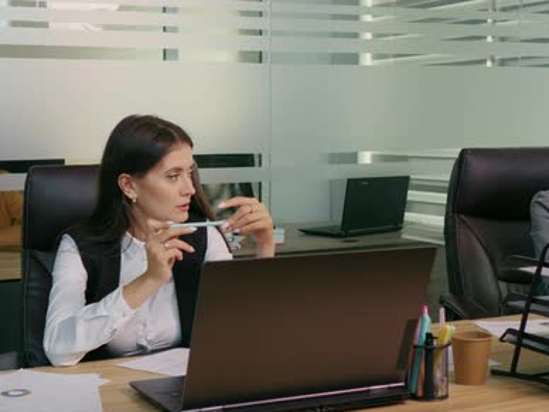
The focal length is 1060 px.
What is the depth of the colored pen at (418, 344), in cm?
176.7
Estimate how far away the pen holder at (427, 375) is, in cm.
176.3
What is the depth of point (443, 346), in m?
1.79
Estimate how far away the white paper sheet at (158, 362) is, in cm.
201.6
